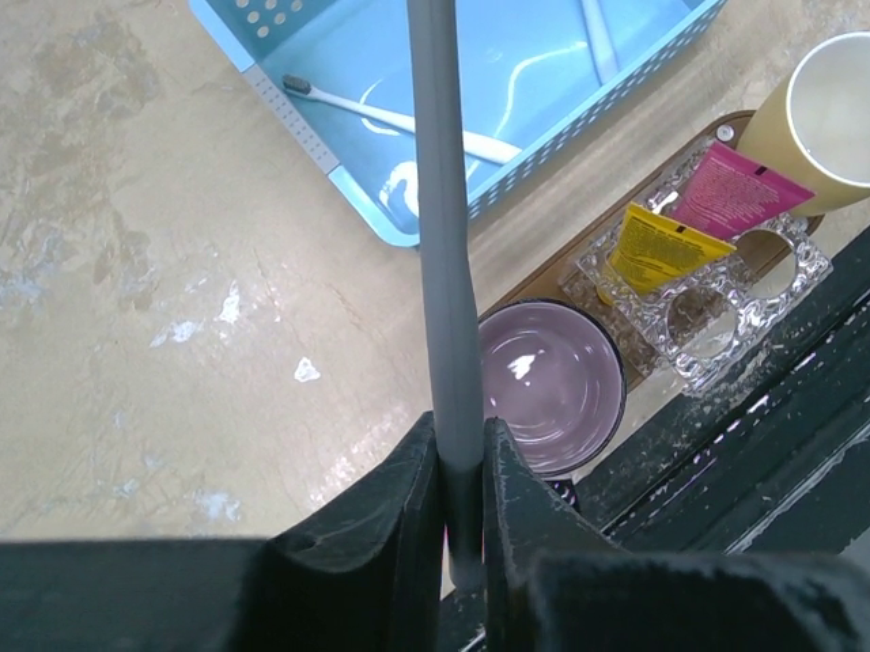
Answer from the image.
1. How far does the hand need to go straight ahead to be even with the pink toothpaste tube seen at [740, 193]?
Around 13.6cm to go.
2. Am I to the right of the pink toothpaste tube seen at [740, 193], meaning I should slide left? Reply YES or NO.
NO
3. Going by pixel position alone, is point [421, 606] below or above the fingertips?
Point [421, 606] appears below the fingertips in the 2D image.
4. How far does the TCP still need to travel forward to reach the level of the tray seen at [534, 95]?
About 32.6cm.
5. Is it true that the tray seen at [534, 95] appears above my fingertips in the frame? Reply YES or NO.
YES.
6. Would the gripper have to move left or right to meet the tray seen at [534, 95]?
Right, no doubt.
